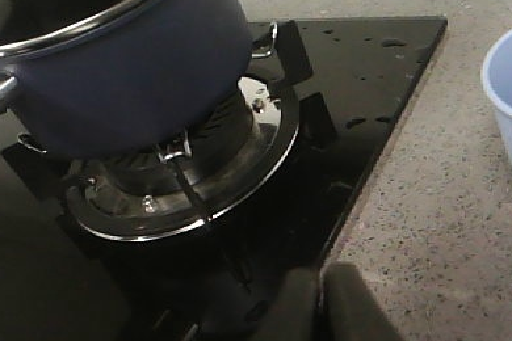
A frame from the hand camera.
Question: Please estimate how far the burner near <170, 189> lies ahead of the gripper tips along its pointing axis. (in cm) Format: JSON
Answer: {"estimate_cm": 28.4}

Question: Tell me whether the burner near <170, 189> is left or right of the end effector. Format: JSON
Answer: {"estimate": "left"}

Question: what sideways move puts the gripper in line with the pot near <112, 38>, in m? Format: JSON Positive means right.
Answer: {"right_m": -0.108}

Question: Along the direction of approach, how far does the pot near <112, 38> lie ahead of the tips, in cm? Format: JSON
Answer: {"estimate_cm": 23.6}

